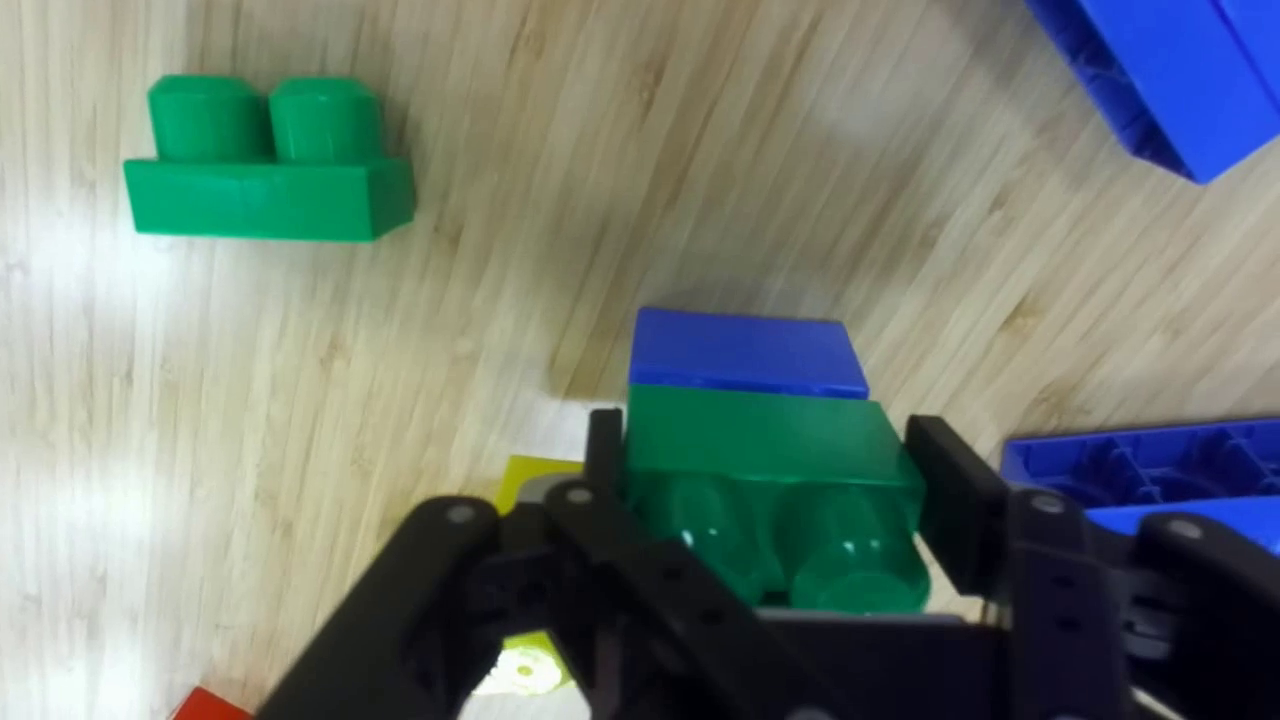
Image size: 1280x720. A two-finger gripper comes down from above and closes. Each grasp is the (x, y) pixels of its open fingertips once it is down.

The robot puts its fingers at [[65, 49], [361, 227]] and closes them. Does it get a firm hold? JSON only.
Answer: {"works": false, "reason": "finger_hits_object"}

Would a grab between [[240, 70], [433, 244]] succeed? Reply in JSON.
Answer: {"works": false, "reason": "finger_hits_object"}

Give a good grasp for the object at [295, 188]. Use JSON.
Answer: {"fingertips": [[270, 25], [308, 245]]}

